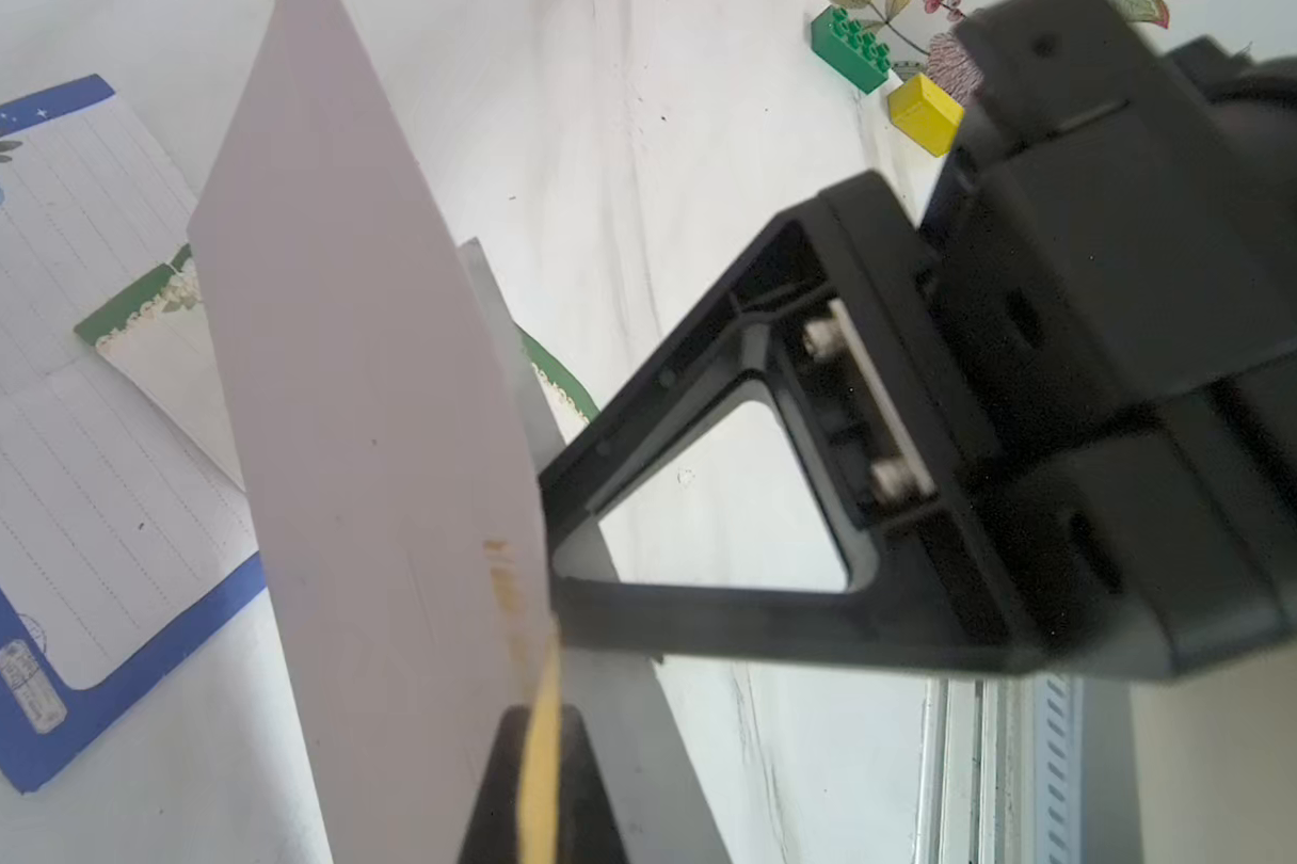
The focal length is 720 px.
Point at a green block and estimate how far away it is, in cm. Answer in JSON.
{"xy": [846, 45], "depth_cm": 53.9}
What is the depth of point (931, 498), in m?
0.09
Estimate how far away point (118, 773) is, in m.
0.19
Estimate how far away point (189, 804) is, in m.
0.20
